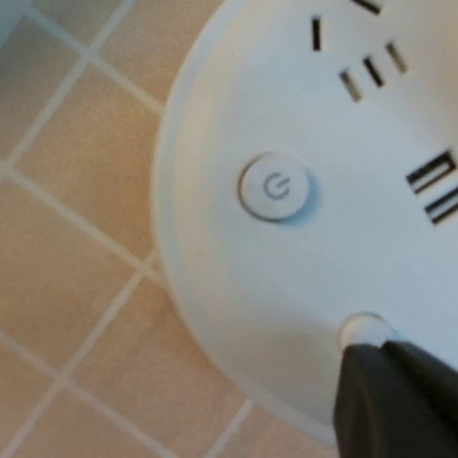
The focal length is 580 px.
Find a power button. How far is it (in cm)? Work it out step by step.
Location: (274, 185)
Edge pixels: (241, 178), (307, 195)
Size in pixels = √((307 - 241)² + (195 - 178)²) = 68 px
Real size ≈ 1.6 cm
Distance = focal length × real size / size in pixels = 580 × 1.6 / 68 = 13.6 cm
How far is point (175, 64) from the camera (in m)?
0.161
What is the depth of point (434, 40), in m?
0.132
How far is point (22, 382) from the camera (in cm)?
16.3
